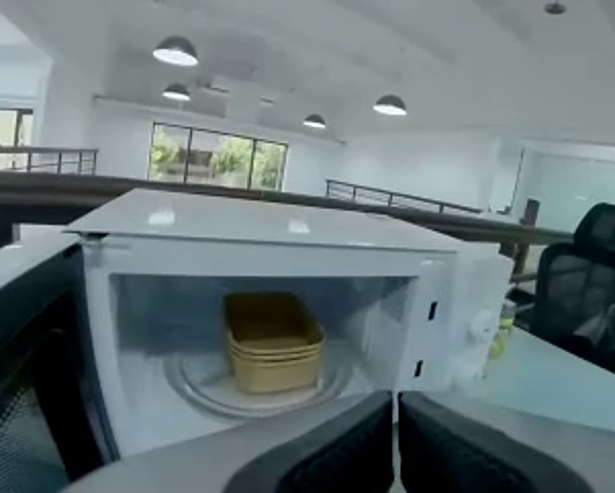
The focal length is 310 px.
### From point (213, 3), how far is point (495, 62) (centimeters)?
444.1 centimeters

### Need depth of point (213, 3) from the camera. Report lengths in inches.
156.7 inches

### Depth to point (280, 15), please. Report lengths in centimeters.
419.6 centimeters

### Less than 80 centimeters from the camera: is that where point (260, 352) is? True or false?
true

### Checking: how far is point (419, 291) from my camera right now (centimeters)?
31.5 centimeters

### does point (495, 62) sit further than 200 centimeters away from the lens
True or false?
true

